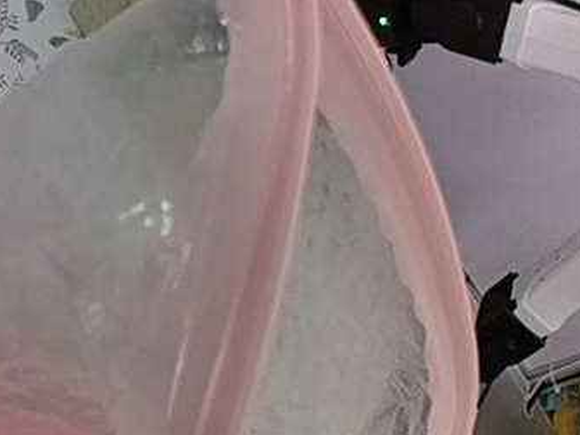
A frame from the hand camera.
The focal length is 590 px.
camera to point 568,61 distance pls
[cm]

Point 568,61 is at a depth of 42 centimetres.

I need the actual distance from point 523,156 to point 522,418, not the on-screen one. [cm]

The real-world distance between point 523,156 and point 522,418 is approximately 39 centimetres.

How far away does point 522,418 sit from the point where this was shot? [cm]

From where the picture was taken, point 522,418 is about 81 centimetres away.

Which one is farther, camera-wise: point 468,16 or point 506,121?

Ranking point 468,16 and point 506,121 by depth, the farther comes out as point 506,121.

